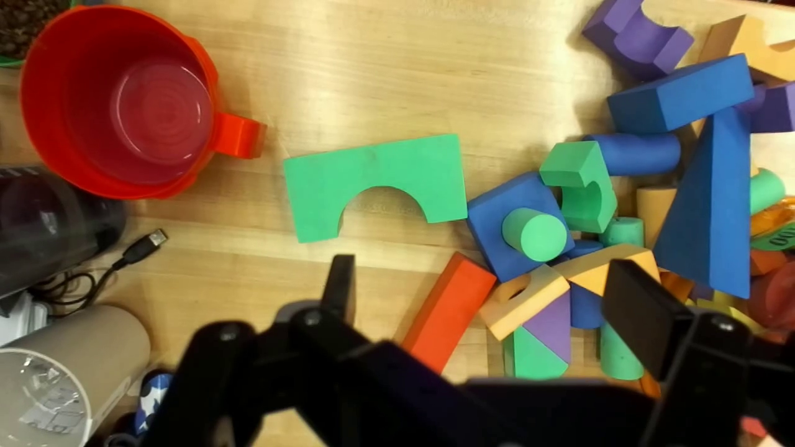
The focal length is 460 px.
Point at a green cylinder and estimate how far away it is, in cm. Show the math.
Position in the image: (536, 236)
Edge pixels: (506, 216), (562, 250)
Apparent span = sqrt((562 - 506)**2 + (250 - 216)**2) = 66 px
True span ~ 5.6 cm
Depth = focal length * true span / apparent span = 460 * 5.6 / 66 = 39.0 cm
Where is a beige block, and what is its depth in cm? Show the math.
Position in the image: (528, 304)
Edge pixels: (485, 324), (558, 270)
Apparent span = sqrt((558 - 485)**2 + (324 - 270)**2) = 91 px
True span ~ 7.7 cm
Depth = focal length * true span / apparent span = 460 * 7.7 / 91 = 38.9 cm
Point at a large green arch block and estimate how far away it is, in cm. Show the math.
Position in the image: (379, 167)
Edge pixels: (288, 201), (463, 175)
Apparent span = sqrt((463 - 288)**2 + (201 - 175)**2) = 177 px
True span ~ 15.3 cm
Depth = focal length * true span / apparent span = 460 * 15.3 / 177 = 39.8 cm
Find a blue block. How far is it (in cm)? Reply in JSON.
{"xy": [488, 226], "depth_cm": 40.5}
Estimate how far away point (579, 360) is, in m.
0.47
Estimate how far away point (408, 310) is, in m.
0.45
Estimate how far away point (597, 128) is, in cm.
43.5
